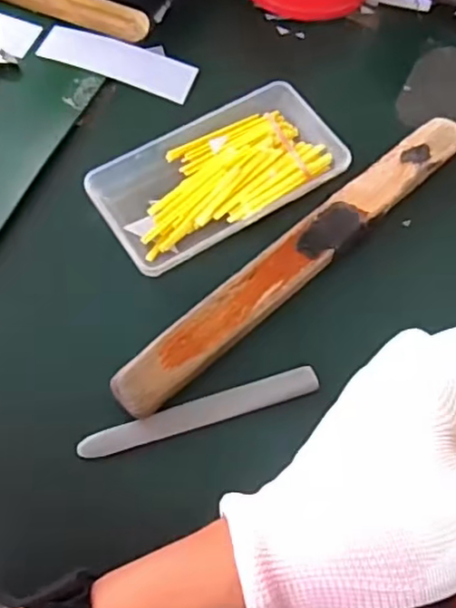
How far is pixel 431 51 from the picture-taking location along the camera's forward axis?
0.466 m

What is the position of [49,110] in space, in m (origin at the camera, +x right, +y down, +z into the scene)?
(-0.120, -0.130, 0.405)

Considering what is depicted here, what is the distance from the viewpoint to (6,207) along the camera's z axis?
14.87 inches

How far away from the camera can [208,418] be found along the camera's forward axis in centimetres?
32.9

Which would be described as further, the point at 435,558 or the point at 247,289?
the point at 247,289

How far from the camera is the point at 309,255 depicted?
1.177 ft

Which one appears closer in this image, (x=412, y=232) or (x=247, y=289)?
(x=247, y=289)

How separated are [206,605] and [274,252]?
0.198m

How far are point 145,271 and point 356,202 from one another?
0.134 meters

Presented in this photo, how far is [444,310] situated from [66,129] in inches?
10.27

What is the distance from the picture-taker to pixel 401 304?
35.0 cm

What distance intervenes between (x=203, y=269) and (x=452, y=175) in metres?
0.179

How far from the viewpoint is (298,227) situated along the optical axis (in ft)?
1.204

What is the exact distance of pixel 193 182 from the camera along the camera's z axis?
38.6 centimetres

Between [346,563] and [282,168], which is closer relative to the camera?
[346,563]

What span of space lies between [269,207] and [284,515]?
20.7cm

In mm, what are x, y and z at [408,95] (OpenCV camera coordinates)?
(126, -147, 443)

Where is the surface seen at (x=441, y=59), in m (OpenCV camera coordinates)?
(0.155, -0.178, 0.458)

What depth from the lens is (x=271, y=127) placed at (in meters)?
0.405

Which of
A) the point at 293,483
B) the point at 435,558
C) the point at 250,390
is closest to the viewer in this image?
the point at 435,558

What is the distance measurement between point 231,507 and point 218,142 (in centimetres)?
24.0

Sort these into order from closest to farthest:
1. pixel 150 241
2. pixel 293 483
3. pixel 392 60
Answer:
pixel 293 483, pixel 150 241, pixel 392 60

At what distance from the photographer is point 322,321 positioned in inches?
13.82
